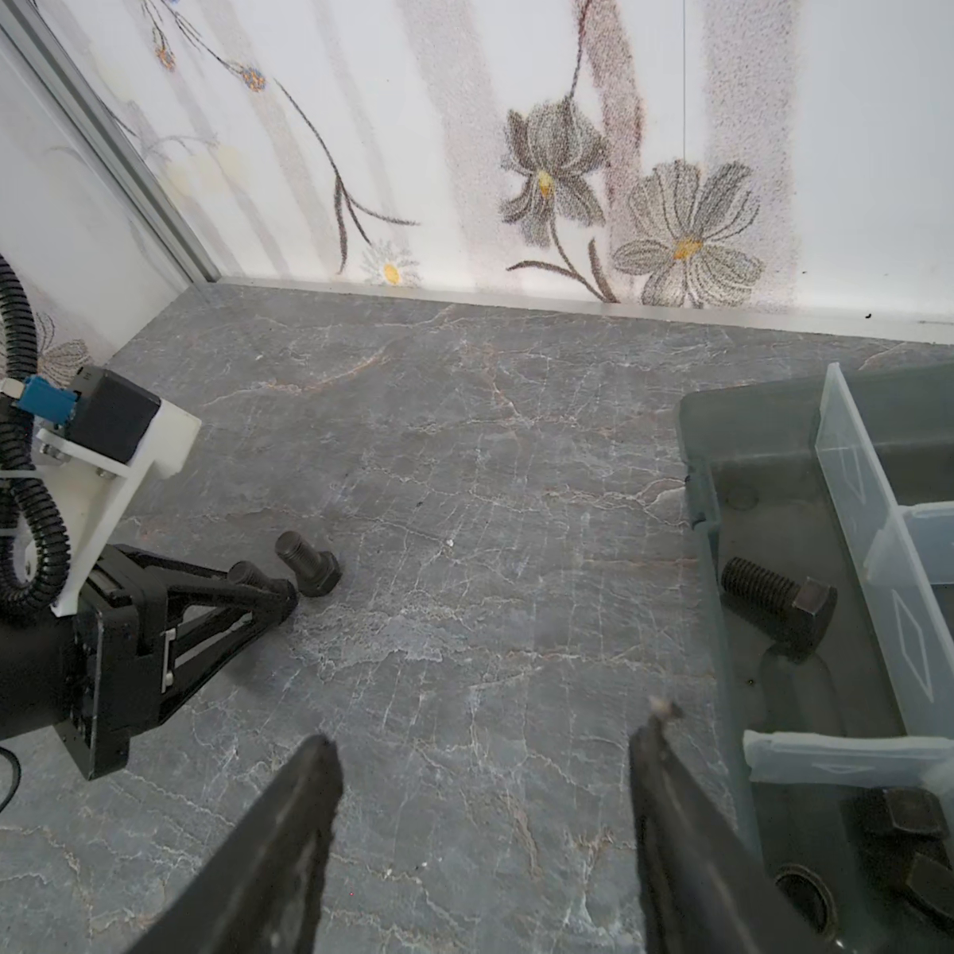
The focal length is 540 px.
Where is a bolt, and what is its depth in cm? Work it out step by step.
Pixel: (316, 564)
Edges: (291, 531), (329, 591)
Span in the image = √((329 − 291)² + (591 − 531)²) = 71 px
Physical span ≈ 4.2 cm
Distance = focal length × physical span ÷ span in the image = 540 × 4.2 ÷ 71 = 31.9 cm
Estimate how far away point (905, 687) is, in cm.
19.5
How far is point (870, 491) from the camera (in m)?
0.209
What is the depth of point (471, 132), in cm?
39.8
